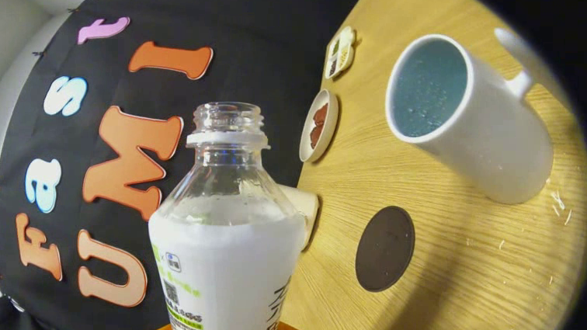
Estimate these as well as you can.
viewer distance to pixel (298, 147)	78.6 centimeters
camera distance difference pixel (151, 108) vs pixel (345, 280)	48.3 centimeters
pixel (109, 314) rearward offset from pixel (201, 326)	52.8 centimeters
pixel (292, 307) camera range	35.1 centimeters
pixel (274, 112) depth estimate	79.3 centimeters
